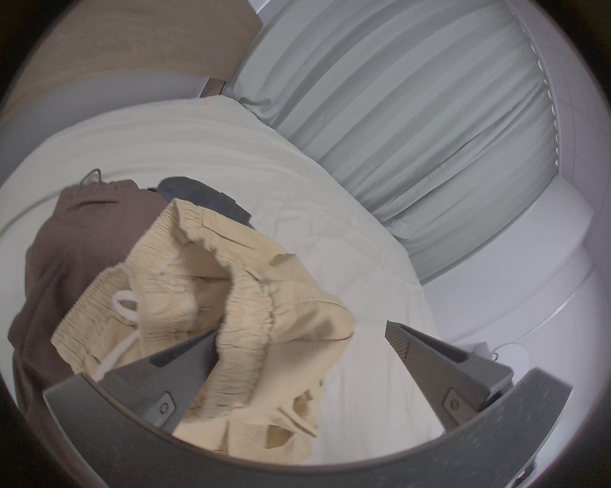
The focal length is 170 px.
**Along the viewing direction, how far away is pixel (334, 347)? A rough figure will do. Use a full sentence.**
The camera sees pixel (334, 347) at a depth of 10 centimetres.

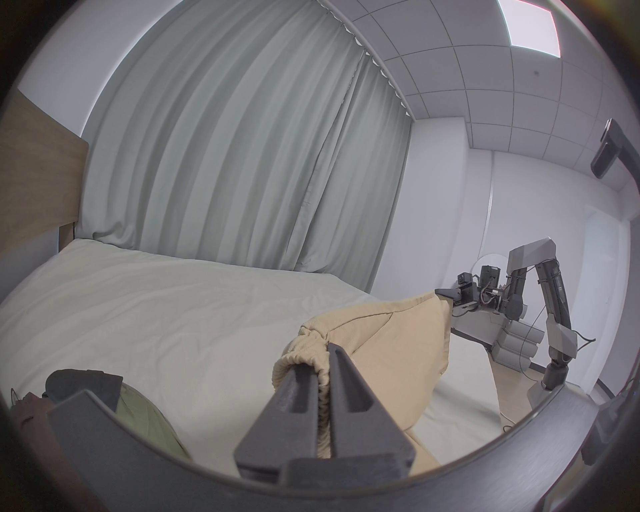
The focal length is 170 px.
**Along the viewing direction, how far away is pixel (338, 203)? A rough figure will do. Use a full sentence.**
The camera sees pixel (338, 203) at a depth of 153 centimetres.

